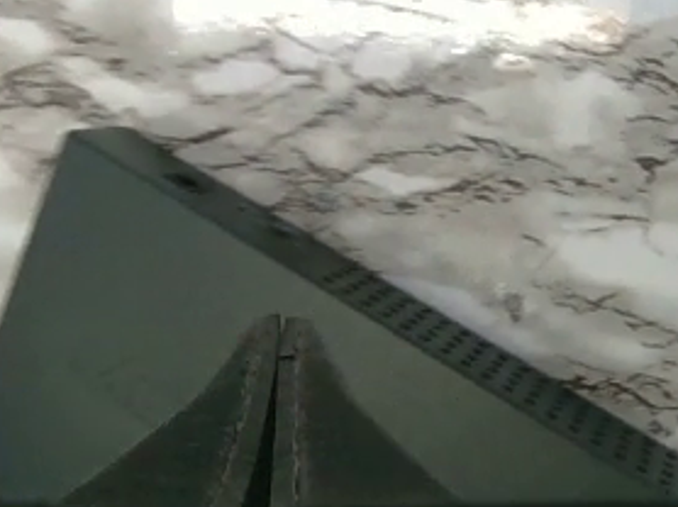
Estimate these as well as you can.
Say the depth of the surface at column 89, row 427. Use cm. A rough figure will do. 24
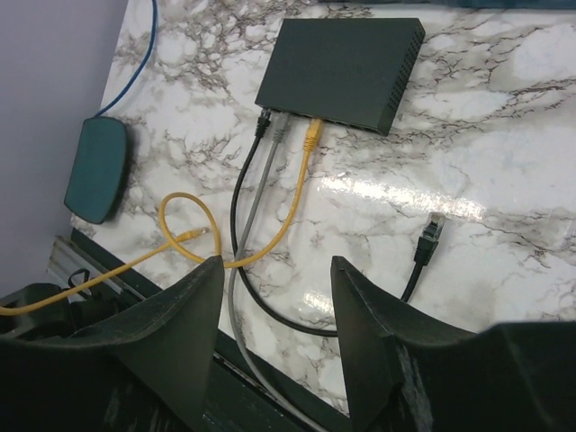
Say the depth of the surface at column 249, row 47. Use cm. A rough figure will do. 45
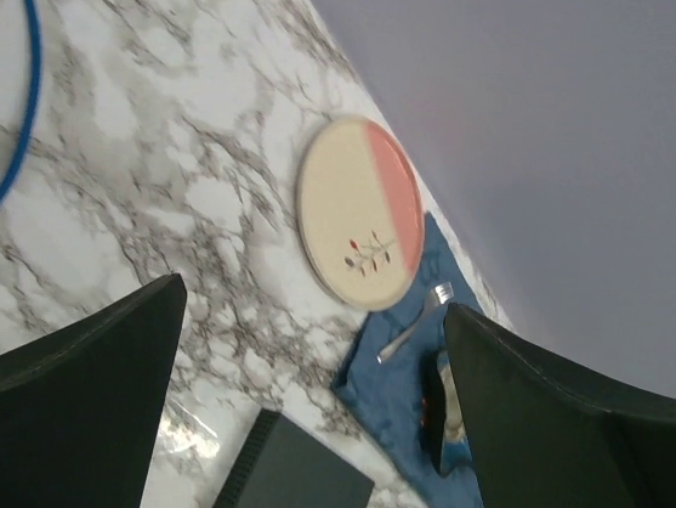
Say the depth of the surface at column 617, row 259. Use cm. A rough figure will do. 61
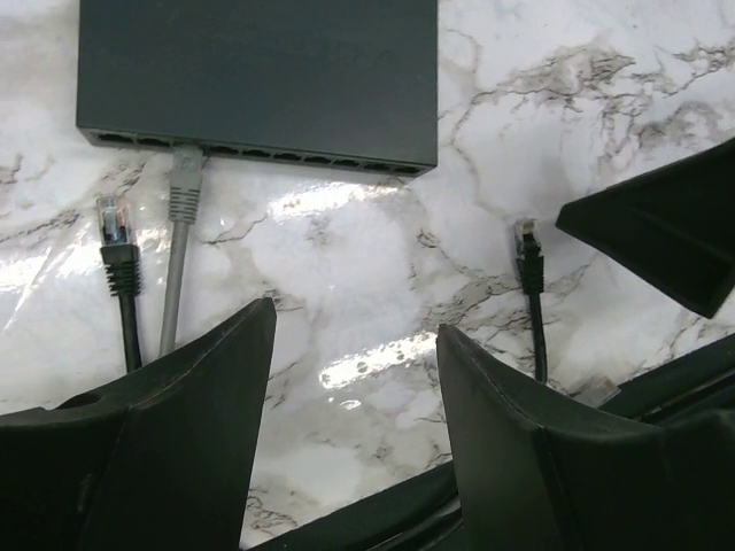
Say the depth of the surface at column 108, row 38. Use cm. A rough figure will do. 18
